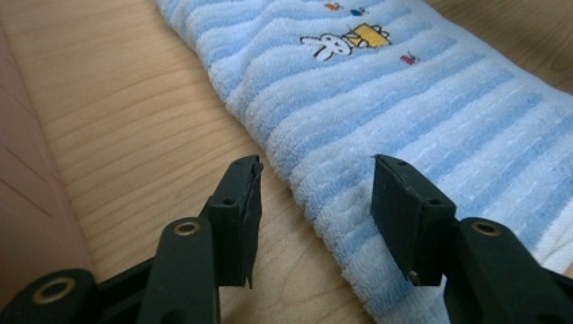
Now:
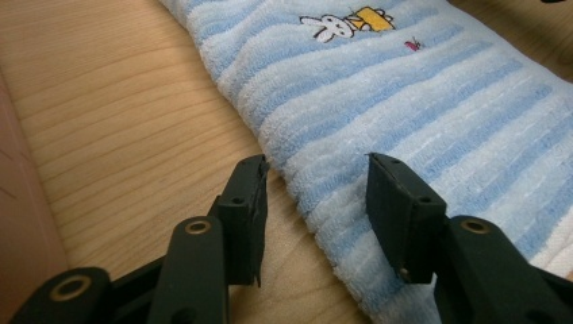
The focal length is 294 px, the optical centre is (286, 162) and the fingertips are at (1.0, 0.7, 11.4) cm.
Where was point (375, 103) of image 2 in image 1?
[373, 116]
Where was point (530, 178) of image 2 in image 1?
[521, 185]
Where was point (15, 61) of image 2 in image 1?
[41, 88]
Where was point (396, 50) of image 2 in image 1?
[392, 65]
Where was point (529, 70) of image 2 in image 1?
[520, 80]
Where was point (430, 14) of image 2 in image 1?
[424, 28]
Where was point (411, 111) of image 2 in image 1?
[407, 123]
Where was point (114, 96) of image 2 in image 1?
[131, 118]
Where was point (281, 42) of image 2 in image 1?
[283, 62]
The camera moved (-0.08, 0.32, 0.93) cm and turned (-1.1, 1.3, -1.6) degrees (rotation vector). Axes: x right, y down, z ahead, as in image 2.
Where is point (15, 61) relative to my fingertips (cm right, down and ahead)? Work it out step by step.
Match in image 1: (41, 88)
Lens distortion: small
Corrected for the turn = (41, 88) rotated by (1.1, -1.3, 1.6) degrees = (30, 73)
Disparity in x = 30 - 15 = 15 px
Pixels from centre = 30 - 286 = -256 px
Depth = (focal length * move right - pixels from centre * move ahead) / disparity = (294 * (-0.08) - (-256) * 0.93) / 15 = (-23.52 - (-238.08)) / 15 = 214.56 / 15 = 14.3 cm
Right of the camera = (x - centre x) * depth / focal length = (15 - 286) * 14.3 / 294 = -13.2 cm
Down from the camera = (y - centre y) * depth / focal length = (61 - 162) * 14.3 / 294 = -4.9 cm
Offset = (right, down, depth) - fingertips = (-13.2, -4.9, 14.3) - (1.0, 0.7, 11.4) = (-14.2, -5.6, 2.9) cm
Between the fingers? no
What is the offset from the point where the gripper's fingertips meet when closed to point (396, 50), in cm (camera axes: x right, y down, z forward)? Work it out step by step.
Match in image 1: (392, 65)
Lens distortion: small
Corrected for the turn = (392, 65) rotated by (1.1, -1.3, 1.6) degrees = (388, 62)
Disparity in y = 62 - 50 = 12 px
Pixels from centre = 62 - 162 = -100 px
Depth = (focal length * move down - pixels from centre * move ahead) / disparity = (294 * 0.32 - (-100) * 0.93) / 12 = (94.08 - (-93)) / 12 = 187.08 / 12 = 15.6 cm
Right of the camera = (x - centre x) * depth / focal length = (396 - 286) * 15.6 / 294 = 5.8 cm
Down from the camera = (y - centre y) * depth / focal length = (50 - 162) * 15.6 / 294 = -5.9 cm
Offset = (right, down, depth) - fingertips = (5.8, -5.9, 15.6) - (1.0, 0.7, 11.4) = (4.8, -6.6, 4.2) cm
Between the fingers? no
